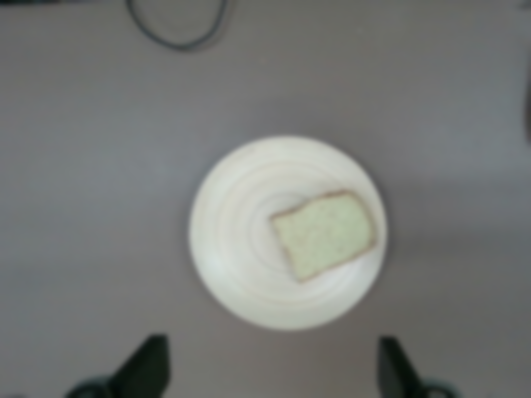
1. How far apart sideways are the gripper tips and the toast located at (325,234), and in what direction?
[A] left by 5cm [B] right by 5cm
B
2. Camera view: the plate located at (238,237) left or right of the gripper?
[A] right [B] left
B
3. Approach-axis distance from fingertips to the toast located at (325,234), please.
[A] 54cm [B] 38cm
B
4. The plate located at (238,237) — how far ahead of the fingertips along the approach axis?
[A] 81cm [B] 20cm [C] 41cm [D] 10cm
C
